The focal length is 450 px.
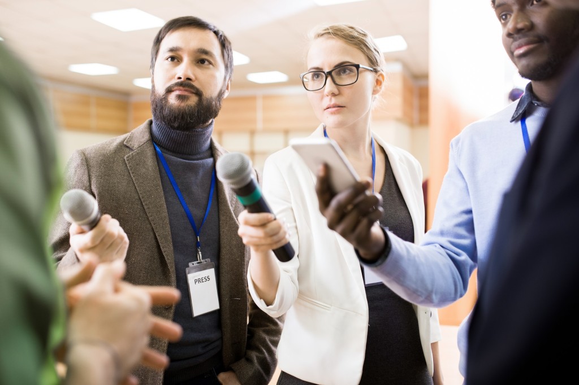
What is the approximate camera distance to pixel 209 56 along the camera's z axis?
6.31 feet

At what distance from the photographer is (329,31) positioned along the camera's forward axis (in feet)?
5.66

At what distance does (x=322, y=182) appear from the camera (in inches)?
36.4

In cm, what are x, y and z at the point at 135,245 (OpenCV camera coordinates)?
(-53, 19, 157)

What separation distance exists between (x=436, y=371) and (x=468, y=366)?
1240 millimetres

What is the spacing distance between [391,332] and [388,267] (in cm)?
56

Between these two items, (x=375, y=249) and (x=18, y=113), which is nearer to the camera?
(x=18, y=113)

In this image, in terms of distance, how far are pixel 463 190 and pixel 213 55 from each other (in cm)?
119

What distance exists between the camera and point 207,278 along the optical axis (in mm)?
1677

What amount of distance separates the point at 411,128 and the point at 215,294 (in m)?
9.59

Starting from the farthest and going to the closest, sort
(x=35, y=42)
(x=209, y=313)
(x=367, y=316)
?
(x=35, y=42), (x=209, y=313), (x=367, y=316)

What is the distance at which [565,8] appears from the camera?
3.54ft

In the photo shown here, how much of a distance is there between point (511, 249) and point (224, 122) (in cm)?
1143

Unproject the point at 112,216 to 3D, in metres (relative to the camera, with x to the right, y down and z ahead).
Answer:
(-0.61, 0.08, 1.57)

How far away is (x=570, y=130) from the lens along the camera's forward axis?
522 mm

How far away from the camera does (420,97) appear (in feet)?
34.8

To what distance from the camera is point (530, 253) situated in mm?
541

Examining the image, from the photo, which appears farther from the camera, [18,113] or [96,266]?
[96,266]

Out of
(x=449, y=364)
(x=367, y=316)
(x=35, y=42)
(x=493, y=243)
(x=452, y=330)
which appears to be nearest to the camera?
(x=493, y=243)

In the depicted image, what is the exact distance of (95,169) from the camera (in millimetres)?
1607

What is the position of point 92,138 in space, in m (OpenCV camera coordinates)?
(-5.11, -1.40, 11.75)

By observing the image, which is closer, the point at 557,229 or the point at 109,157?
the point at 557,229

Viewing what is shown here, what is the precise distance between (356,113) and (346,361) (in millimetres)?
893
